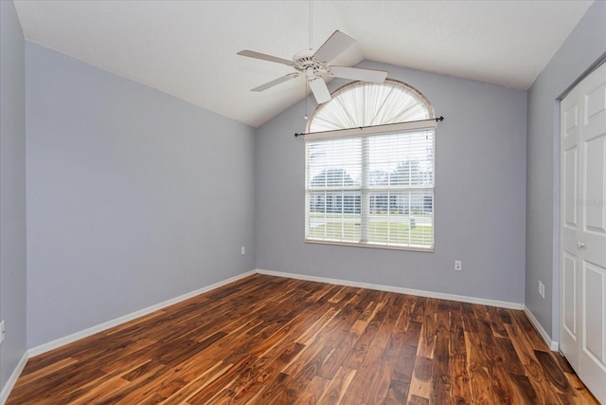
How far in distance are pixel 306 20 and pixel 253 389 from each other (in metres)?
3.24

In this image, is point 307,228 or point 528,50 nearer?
point 528,50

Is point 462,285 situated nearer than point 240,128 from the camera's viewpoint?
Yes

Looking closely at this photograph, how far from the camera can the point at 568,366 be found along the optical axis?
2.14 metres

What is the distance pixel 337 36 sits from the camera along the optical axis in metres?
1.76

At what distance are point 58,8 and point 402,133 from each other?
367cm

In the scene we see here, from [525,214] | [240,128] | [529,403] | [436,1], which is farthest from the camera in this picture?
[240,128]

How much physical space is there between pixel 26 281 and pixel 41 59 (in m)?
1.78

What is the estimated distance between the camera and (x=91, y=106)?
2.67 m

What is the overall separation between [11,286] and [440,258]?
415 centimetres

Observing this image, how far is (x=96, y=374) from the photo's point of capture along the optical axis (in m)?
2.06

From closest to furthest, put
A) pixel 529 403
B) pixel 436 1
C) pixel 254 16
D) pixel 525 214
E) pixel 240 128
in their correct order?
1. pixel 529 403
2. pixel 436 1
3. pixel 254 16
4. pixel 525 214
5. pixel 240 128

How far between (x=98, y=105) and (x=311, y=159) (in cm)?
282

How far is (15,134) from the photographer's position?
6.66 ft

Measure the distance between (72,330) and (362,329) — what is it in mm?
2627

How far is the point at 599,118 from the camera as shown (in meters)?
1.80

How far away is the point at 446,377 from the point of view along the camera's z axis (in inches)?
79.8

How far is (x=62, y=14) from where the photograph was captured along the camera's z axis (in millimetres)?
2139

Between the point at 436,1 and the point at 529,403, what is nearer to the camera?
the point at 529,403

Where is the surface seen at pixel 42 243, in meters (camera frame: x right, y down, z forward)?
(-2.13, 0.33, 2.34)

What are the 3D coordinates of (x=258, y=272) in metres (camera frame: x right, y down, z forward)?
(-0.76, 1.21, 4.97)

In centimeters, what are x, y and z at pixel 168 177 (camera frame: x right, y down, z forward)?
(-162, -30, 344)

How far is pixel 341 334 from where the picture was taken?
270 cm
